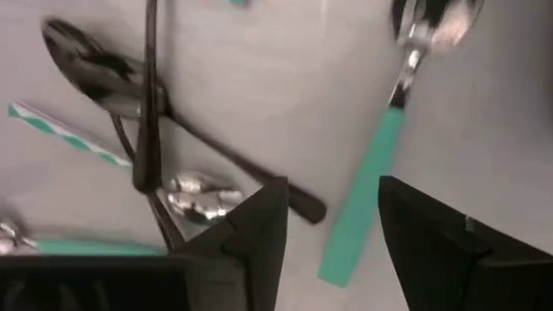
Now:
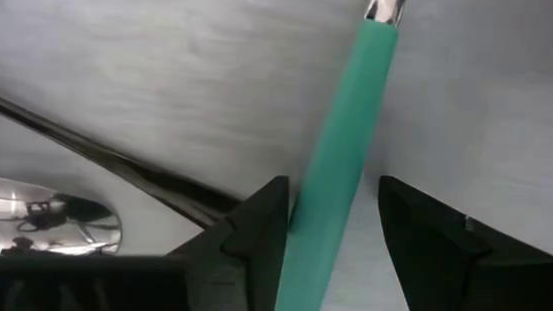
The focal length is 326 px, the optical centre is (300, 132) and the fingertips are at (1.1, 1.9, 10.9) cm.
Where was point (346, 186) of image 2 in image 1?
[370, 191]
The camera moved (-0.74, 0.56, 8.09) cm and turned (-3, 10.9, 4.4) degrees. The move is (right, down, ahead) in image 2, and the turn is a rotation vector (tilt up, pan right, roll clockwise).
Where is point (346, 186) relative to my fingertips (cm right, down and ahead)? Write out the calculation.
Same point in image 1: (370, 191)
Lens distortion: small
With the camera's turn undone = (370, 191) rotated by (3, -10.9, -4.4) degrees = (310, 169)
Disparity in x = 310 − 346 = -36 px
Pixels from centre = 310 − 300 = 10 px
Depth = (focal length × move right − pixels from centre × move ahead) ÷ disparity = (326 × (-0.74) − 10 × 8.09) ÷ (-36) = (-241.24 − 80.9) ÷ (-36) = -322.14 ÷ (-36) = 8.9 cm
Right of the camera = (x − centre x) × depth ÷ focal length = (346 − 300) × 8.9 ÷ 326 = 1.3 cm
Down from the camera = (y − centre y) × depth ÷ focal length = (186 − 132) × 8.9 ÷ 326 = 1.5 cm
From the fingertips = (right, down, depth) − fingertips = (1.3, 1.5, 8.9) − (1.1, 1.9, 10.9) = (0.2, -0.4, -2.0) cm
Between the fingers? maybe
